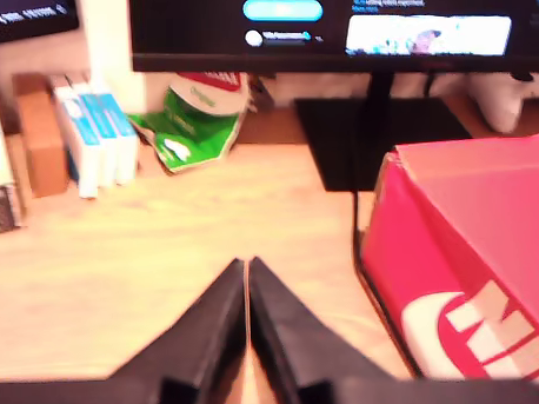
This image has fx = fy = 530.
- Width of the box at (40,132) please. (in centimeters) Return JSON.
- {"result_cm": 3.2}
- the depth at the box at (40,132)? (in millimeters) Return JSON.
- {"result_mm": 496}
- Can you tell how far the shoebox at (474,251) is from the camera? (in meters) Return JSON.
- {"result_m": 0.303}
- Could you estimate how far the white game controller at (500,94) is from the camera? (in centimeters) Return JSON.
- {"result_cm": 63.0}
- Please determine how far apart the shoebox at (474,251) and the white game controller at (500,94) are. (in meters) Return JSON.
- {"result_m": 0.394}
